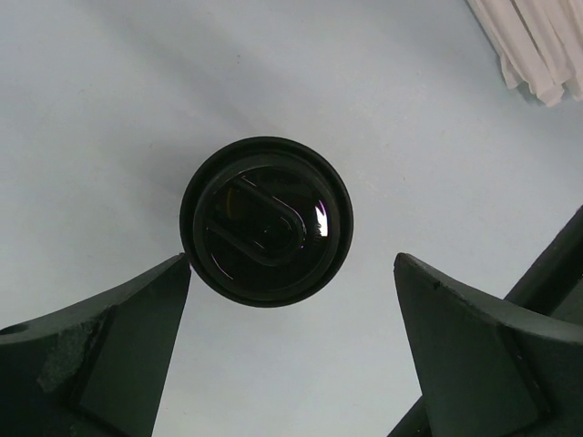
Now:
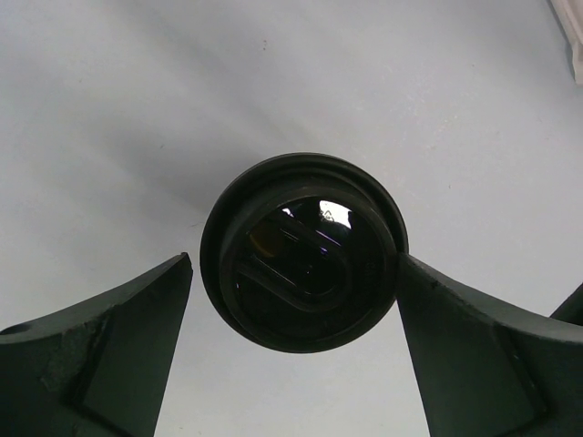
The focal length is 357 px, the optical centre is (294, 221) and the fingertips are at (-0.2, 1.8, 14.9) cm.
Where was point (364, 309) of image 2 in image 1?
[314, 263]
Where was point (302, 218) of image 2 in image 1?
[263, 186]
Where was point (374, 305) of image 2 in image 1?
[322, 259]
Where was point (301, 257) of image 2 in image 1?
[261, 219]
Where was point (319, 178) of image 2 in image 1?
[277, 155]
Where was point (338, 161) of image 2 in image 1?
[294, 143]
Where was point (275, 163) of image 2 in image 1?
[241, 143]
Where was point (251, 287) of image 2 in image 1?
[219, 241]
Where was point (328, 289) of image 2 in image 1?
[283, 246]
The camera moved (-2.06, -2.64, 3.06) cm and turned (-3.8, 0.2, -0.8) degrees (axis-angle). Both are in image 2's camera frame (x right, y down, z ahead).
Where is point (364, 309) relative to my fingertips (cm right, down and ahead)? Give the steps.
Match in image 1: (314, 263)
Lens distortion: small
Corrected for the turn = (314, 263) rotated by (3.8, -0.2, 0.8) degrees = (312, 239)
Parallax in y = 239 - 309 = -70 px
Pixels from centre = 239 - 221 = 18 px
Depth = (focal length · move down - pixels from centre · move ahead) / parallax = (357 · (-2.64) - 18 · 3.06) / (-70) = (-942.48 - 55.08) / (-70) = -997.56 / (-70) = 14.3 cm
Right of the camera = (x - centre x) · depth / focal length = (364 - 294) · 14.3 / 357 = 2.8 cm
Down from the camera = (y - centre y) · depth / focal length = (309 - 221) · 14.3 / 357 = 3.5 cm
From the fingertips = (right, down, depth) - fingertips = (2.8, 3.5, 14.3) - (-0.2, 1.8, 14.9) = (3.0, 1.7, -0.6) cm
Between the fingers? maybe
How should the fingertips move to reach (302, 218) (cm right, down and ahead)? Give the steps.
Match in image 1: (263, 186)
Lens distortion: small
Corrected for the turn = (263, 186) rotated by (3.8, -0.2, 0.8) degrees = (262, 161)
Parallax in y = 161 - 218 = -57 px
Pixels from centre = 161 - 221 = -60 px
Depth = (focal length · move down - pixels from centre · move ahead) / parallax = (357 · (-2.64) - (-60) · 3.06) / (-57) = (-942.48 - (-183.6)) / (-57) = -758.88 / (-57) = 13.3 cm
Right of the camera = (x - centre x) · depth / focal length = (302 - 294) · 13.3 / 357 = 0.3 cm
Down from the camera = (y - centre y) · depth / focal length = (218 - 221) · 13.3 / 357 = -0.1 cm
From the fingertips = (right, down, depth) - fingertips = (0.3, -0.1, 13.3) - (-0.2, 1.8, 14.9) = (0.5, -1.9, -1.6) cm
Between the fingers? no
